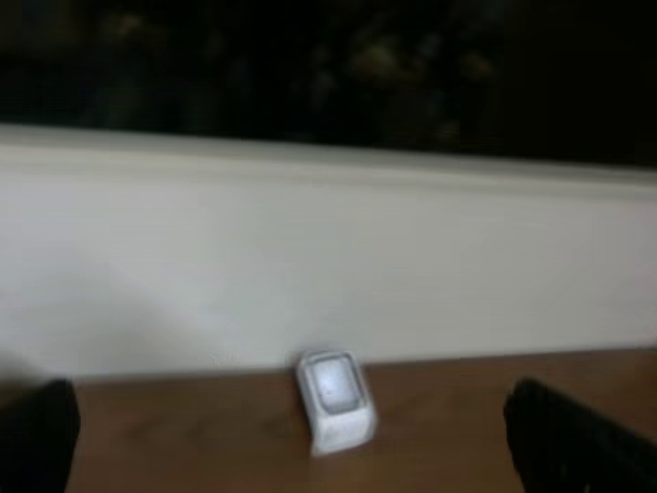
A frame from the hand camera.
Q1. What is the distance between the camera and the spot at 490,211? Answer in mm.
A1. It's 659 mm away.

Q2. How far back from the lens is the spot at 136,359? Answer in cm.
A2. I'd estimate 64.5 cm.

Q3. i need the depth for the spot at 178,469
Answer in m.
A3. I'd say 0.575 m.

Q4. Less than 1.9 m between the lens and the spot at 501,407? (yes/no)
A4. yes

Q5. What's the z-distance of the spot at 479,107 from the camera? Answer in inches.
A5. I'd say 31.3 in.

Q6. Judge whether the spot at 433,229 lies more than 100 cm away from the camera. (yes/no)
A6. no

